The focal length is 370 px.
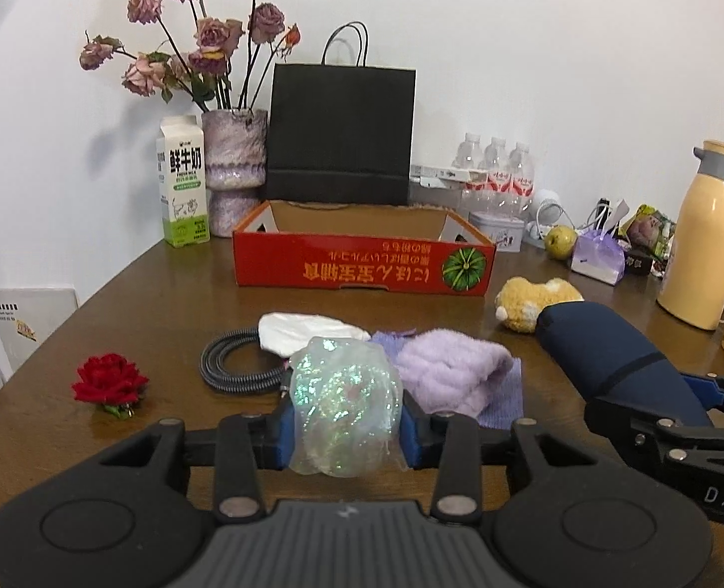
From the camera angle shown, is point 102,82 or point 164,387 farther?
point 102,82

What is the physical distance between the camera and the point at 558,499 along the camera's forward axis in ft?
0.181

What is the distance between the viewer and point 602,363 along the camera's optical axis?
0.162 meters

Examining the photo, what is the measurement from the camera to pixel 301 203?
660mm

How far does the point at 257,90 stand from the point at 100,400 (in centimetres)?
67.4

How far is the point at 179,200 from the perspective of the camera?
1.915ft

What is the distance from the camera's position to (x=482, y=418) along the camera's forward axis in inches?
9.98

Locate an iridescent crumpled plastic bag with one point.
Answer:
(344,403)

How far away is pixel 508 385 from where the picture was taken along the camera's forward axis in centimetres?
29.2

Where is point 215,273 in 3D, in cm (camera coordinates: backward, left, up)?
(-50.4, 20.8, 3.1)

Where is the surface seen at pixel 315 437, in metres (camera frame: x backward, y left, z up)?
(-0.123, 0.016, -0.050)

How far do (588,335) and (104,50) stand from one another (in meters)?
0.777

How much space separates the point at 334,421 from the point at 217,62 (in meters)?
0.581

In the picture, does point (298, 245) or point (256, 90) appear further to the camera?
point (256, 90)

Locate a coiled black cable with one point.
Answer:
(232, 368)

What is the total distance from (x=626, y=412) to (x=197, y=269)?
0.531 meters

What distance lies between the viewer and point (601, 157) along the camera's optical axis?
2.560 ft

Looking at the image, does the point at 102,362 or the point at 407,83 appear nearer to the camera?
the point at 102,362

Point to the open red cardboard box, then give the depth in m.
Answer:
(362, 269), 0.457 m

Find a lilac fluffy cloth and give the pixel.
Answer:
(451,370)

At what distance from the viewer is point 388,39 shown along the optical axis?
649 mm

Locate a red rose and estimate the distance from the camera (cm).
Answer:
(109,383), 22.2 cm

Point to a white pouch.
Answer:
(306, 331)
